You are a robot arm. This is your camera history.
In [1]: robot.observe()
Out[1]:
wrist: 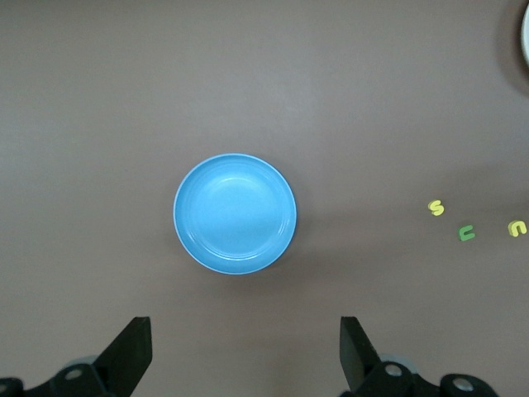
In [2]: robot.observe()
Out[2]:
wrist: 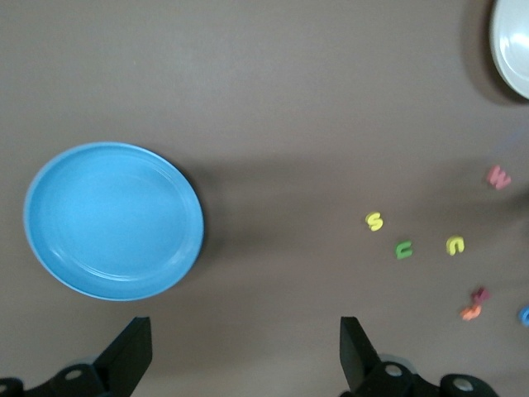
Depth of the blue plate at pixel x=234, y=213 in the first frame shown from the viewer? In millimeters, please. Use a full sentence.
The distance from the camera to the blue plate at pixel x=234, y=213 in the first frame shown is 533 millimetres.

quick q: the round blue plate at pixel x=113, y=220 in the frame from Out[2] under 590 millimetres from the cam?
yes

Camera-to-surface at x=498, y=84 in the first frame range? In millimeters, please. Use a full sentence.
The distance between the lens and the surface at x=498, y=84 in the first frame is 505 millimetres.

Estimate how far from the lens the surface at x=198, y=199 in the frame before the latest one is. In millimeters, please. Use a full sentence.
The depth of the surface at x=198, y=199 in the frame before the latest one is 529 millimetres.

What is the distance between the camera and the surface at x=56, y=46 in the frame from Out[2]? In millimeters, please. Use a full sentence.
Measured from the camera, the surface at x=56, y=46 in the frame from Out[2] is 341 millimetres away.

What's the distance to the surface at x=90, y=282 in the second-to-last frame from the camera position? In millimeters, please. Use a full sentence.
Seen from the camera, the surface at x=90, y=282 in the second-to-last frame lies at a depth of 560 millimetres.

